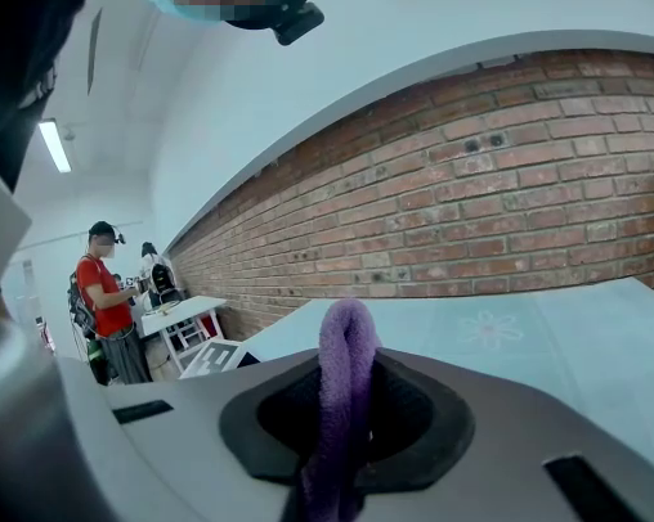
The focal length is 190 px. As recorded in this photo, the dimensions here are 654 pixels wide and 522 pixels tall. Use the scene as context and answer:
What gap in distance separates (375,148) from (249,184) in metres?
0.752

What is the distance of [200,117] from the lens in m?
1.025

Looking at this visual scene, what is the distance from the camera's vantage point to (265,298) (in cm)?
118.1

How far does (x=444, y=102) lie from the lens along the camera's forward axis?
0.392 m

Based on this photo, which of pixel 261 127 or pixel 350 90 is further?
pixel 261 127

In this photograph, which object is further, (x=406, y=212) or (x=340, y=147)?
(x=340, y=147)

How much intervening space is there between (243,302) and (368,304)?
41.59 inches

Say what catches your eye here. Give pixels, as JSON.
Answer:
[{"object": "cloth", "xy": [345, 363]}]

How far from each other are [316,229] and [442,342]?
61.1cm

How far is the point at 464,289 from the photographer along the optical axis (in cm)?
49.7

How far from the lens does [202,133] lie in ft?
3.355

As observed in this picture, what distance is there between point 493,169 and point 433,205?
0.651 feet

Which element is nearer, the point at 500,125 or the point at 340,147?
the point at 500,125

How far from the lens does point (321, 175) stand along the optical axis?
71.6cm

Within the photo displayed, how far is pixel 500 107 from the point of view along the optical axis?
12.04 inches

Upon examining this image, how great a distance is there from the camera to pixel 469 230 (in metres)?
0.453

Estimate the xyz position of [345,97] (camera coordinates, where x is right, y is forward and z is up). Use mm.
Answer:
(40, 444, 461)

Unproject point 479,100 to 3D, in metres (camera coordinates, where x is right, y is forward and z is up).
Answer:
(0.403, 0.334, 0.440)
